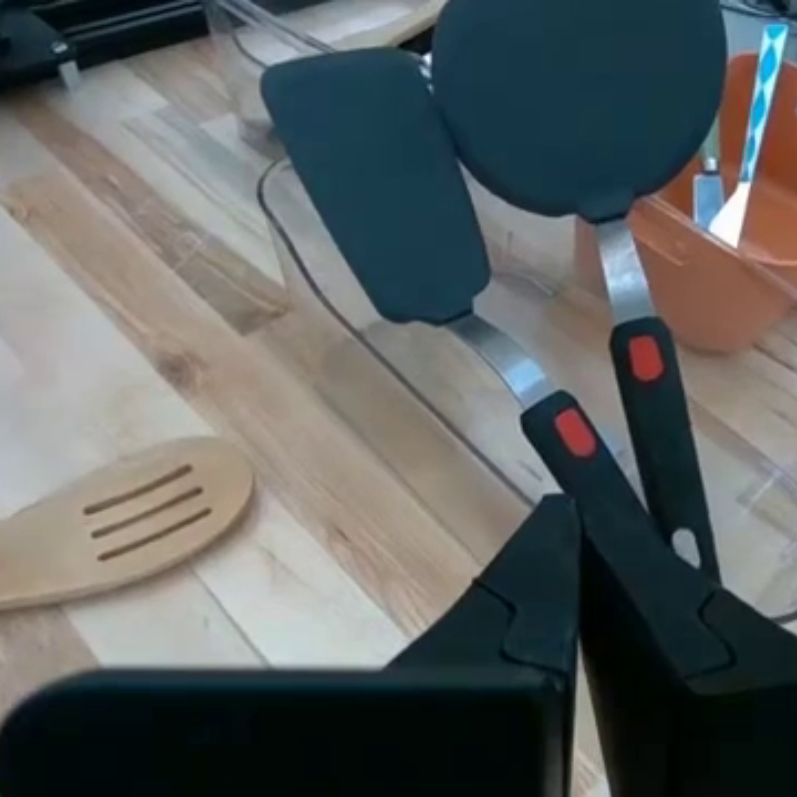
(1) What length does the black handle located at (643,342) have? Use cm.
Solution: I make the black handle located at (643,342) about 9.0 centimeters.
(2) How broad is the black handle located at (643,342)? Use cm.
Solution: Looks like 2.5 centimeters.
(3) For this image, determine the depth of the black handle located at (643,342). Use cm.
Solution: Approximately 30.8 centimeters.
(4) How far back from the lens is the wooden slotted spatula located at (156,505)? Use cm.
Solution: Roughly 30.1 centimeters from the viewpoint.
